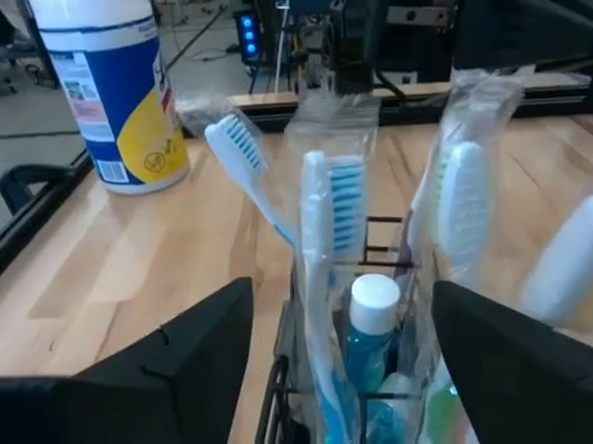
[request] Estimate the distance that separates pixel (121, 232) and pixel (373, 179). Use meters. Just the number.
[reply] 0.286
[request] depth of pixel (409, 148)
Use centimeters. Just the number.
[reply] 52.9
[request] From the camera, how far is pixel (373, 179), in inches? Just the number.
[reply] 18.6
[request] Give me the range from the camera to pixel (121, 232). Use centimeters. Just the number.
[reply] 42.4
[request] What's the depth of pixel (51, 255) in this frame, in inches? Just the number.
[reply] 15.9
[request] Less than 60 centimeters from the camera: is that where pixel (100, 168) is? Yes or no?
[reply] Yes
